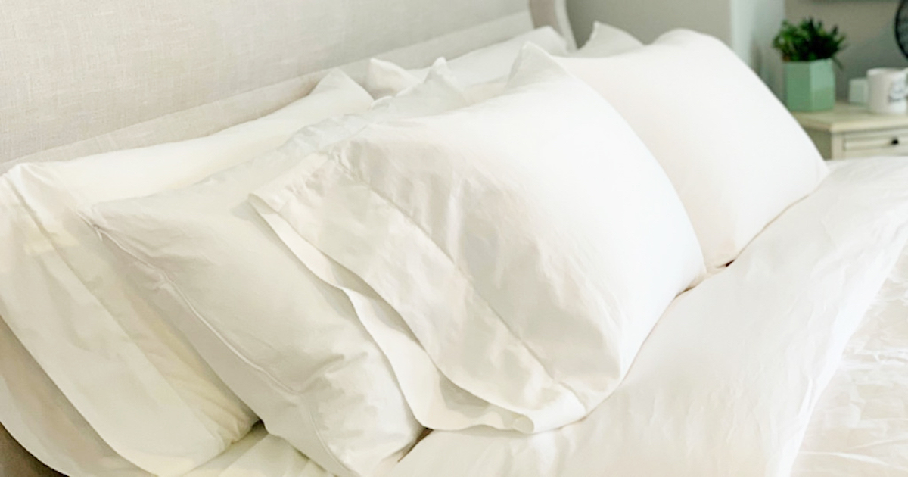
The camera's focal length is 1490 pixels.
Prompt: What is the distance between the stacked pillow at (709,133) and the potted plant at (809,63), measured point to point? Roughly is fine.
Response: ~3 ft.

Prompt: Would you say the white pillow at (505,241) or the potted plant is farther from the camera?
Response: The potted plant.

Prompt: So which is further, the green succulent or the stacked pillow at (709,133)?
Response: The green succulent.

